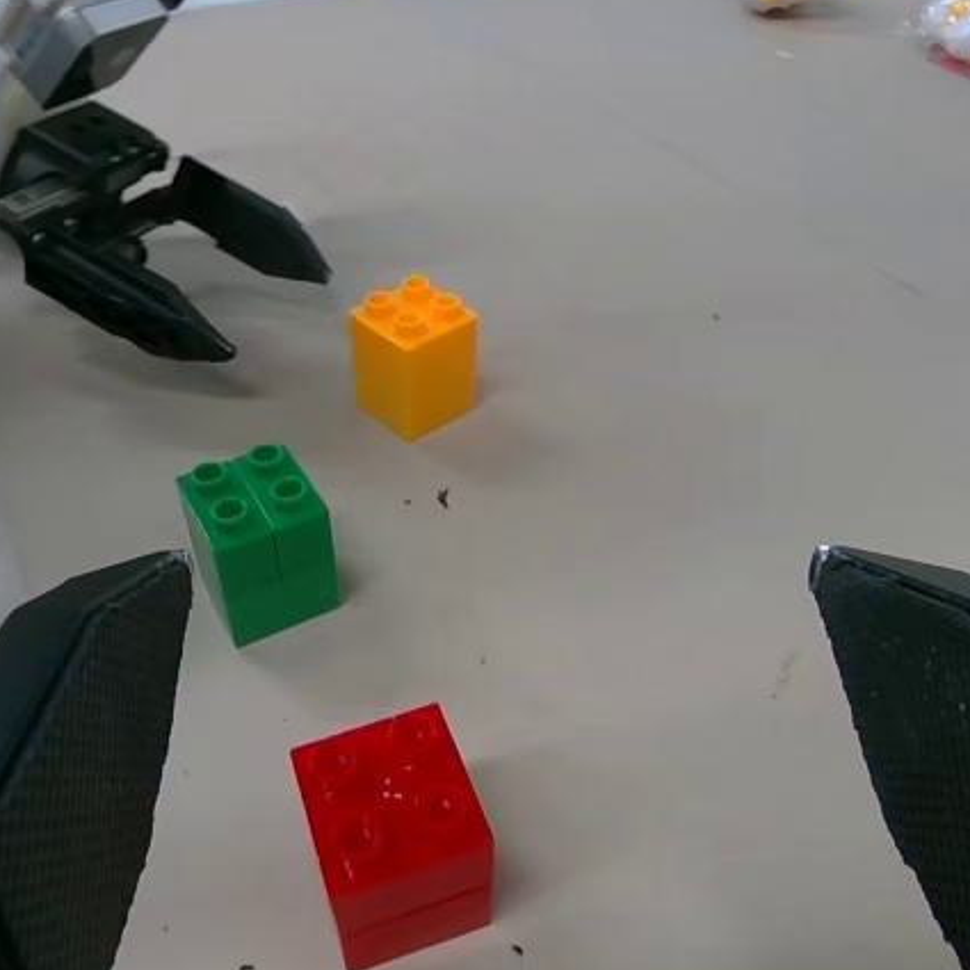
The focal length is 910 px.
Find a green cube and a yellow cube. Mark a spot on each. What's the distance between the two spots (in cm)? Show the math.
Green cube: pixel (259, 521), depth ≈ 21.9 cm
Yellow cube: pixel (416, 334), depth ≈ 27.7 cm
Offset across the image ≈ 6.6 cm
Depth offset = 27.7 − 21.9 = 5.8 cm
Straight-line distance = √(offset across the image² + depth offset²) = √(6.6² + 5.8²) = 8.8 cm
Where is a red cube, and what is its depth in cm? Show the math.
Location: (395, 818)
Edges: (364, 725), (433, 941)
Apparent size = √((433 − 364)² + (941 − 725)²) = 227 px
True size ≈ 4.3 cm
Depth = focal length × true size ÷ apparent size = 910 × 4.3 ÷ 227 = 17.2 cm
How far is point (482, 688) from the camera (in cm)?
22.1
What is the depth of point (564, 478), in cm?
27.9
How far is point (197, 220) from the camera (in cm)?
35.9
